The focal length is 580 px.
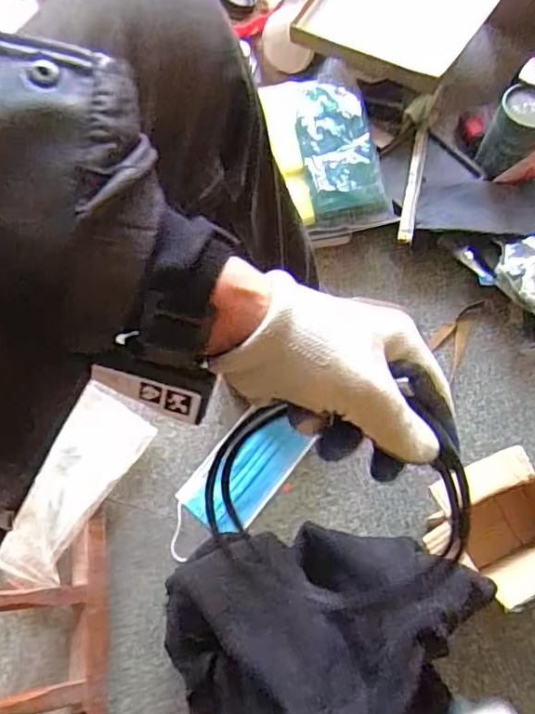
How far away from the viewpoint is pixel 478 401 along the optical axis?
0.733m

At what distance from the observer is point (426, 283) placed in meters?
0.762

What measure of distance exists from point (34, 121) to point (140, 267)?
7.5 cm

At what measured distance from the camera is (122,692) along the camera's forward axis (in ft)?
2.111

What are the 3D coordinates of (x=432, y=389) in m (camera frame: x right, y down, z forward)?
(0.090, 0.017, 0.317)

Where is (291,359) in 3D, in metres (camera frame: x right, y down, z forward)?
(0.011, 0.001, 0.279)

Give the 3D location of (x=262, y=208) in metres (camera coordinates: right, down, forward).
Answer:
(-0.005, -0.134, 0.519)

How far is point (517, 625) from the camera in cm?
65.4

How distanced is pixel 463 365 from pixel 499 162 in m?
0.272

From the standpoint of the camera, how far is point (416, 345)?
314 millimetres

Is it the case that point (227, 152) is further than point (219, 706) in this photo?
No

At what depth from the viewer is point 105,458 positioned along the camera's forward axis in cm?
69.8

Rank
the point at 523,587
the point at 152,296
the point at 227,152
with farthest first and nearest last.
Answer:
the point at 523,587 > the point at 227,152 > the point at 152,296

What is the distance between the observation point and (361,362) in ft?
0.940

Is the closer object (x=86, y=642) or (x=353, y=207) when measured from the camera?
(x=86, y=642)

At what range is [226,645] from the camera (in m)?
0.546

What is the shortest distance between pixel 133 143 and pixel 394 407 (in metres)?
0.177

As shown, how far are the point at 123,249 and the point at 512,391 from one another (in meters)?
0.613

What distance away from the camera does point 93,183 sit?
0.823ft

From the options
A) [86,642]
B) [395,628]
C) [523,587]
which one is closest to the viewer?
[395,628]

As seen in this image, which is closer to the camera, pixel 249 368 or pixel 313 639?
pixel 249 368

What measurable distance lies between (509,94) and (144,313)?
2.069 feet

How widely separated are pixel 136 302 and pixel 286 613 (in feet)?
1.250
